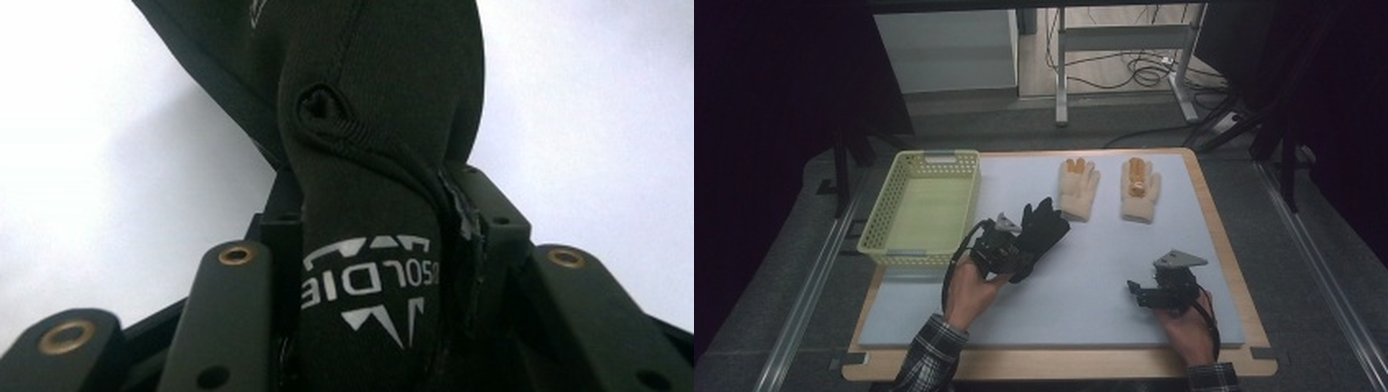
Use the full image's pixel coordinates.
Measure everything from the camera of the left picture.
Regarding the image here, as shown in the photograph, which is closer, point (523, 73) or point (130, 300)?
point (130, 300)

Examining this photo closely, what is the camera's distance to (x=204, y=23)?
11.8cm

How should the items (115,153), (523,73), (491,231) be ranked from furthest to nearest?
(523,73)
(115,153)
(491,231)

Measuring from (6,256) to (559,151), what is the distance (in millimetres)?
235

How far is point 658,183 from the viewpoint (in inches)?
7.33

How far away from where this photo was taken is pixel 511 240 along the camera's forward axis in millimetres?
79

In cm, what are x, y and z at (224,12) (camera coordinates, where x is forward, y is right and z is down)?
(11.5, -3.4, -5.1)

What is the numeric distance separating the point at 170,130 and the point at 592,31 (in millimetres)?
218

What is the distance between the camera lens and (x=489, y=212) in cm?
8.3

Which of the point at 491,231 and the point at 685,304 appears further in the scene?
the point at 685,304

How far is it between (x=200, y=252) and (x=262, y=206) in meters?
0.030

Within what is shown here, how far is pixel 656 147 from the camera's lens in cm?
19.3

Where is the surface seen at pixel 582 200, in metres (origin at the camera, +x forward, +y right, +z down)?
(0.181, 0.104, 0.002)

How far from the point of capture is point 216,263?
7.4cm

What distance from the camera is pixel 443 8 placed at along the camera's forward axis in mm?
94

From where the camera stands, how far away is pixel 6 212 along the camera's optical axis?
6.51 inches
